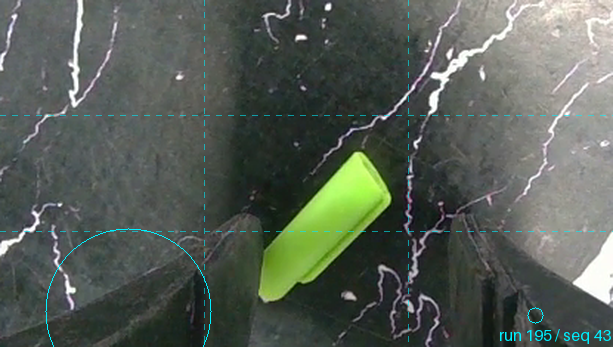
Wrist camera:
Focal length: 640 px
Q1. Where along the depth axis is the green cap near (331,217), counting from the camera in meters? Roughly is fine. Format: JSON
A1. {"estimate_m": 0.15}

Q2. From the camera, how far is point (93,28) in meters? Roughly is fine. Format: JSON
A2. {"estimate_m": 0.15}

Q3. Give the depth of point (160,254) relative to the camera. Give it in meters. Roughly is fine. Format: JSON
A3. {"estimate_m": 0.17}

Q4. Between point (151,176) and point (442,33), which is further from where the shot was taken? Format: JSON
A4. {"estimate": "point (151,176)"}

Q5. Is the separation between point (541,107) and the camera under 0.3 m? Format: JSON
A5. {"estimate": true}

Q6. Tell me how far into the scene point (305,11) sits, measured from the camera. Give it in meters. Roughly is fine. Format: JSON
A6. {"estimate_m": 0.14}

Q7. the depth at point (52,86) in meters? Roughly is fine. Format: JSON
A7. {"estimate_m": 0.16}

